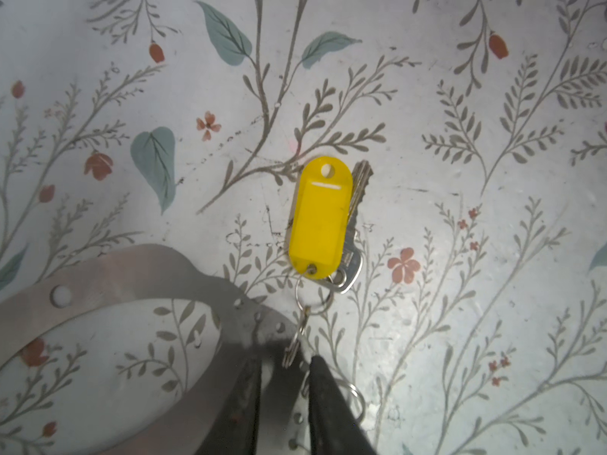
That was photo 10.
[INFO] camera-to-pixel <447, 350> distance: 11.6cm
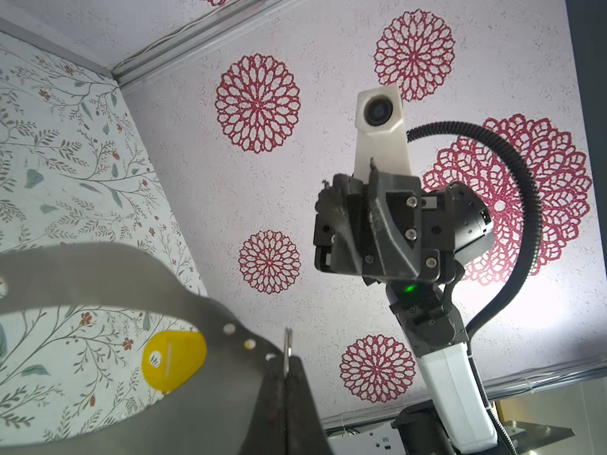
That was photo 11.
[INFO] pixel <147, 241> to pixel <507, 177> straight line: 81.4cm
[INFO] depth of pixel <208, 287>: 70.9cm
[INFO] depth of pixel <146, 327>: 41.6cm
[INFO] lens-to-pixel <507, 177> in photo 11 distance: 64.1cm
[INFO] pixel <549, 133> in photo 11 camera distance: 61.7cm
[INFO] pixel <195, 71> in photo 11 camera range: 59.3cm
